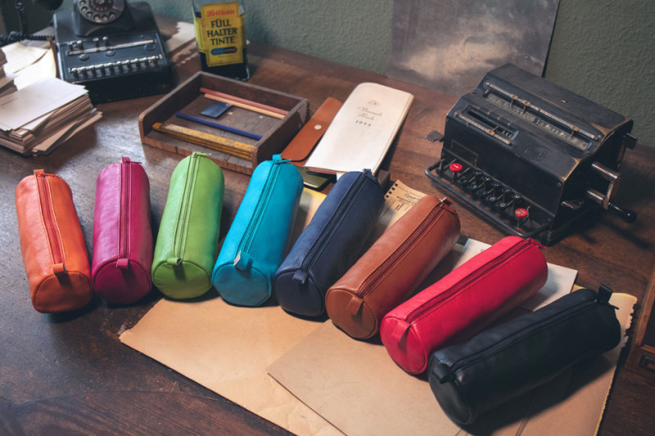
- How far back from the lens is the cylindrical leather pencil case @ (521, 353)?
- It's roughly 36.5 in from the lens.
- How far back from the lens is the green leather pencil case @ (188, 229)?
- It's roughly 41.5 in from the lens.
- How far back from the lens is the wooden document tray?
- It's roughly 53.6 in from the lens.
